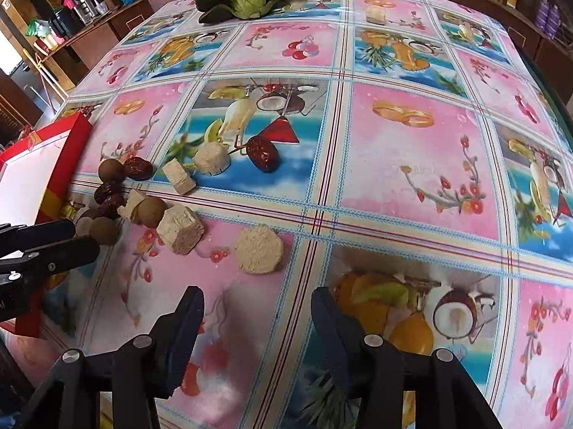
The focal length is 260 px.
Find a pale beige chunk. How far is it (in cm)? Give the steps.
Location: (259, 248)
Edge pixels: (259, 224), (259, 273)
Apparent size = 273 - 224 = 49 px
Physical size: about 2.6 cm
Depth = focal length * physical size / apparent size = 260 * 2.6 / 49 = 13.8 cm
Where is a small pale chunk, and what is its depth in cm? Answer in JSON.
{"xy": [181, 181], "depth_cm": 16.5}
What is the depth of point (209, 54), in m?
0.263
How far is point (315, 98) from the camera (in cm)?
19.1
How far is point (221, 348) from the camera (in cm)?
13.3
